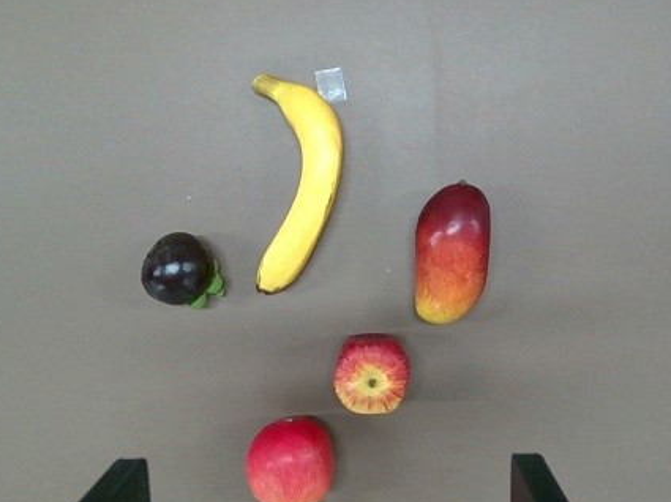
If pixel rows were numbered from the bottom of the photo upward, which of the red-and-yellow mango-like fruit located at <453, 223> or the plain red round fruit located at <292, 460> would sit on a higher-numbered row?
the red-and-yellow mango-like fruit
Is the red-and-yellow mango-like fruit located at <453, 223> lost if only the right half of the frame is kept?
no
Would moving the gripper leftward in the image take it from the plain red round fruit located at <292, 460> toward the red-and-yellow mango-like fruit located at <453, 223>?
no
